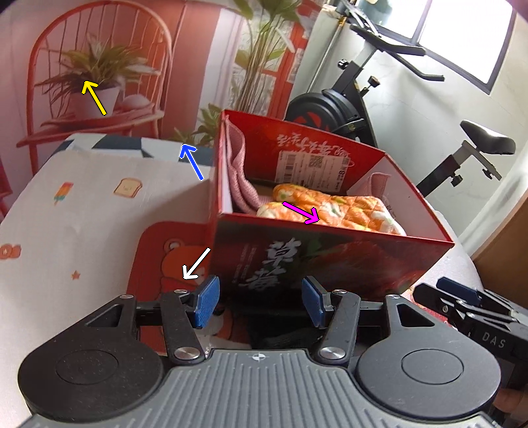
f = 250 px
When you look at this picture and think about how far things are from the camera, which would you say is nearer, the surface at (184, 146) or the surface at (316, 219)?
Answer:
surface at (316, 219)
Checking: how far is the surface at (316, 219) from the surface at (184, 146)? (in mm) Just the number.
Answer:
328
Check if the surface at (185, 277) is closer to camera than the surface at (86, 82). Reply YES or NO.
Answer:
YES
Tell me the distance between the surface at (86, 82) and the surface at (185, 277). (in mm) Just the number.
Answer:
579
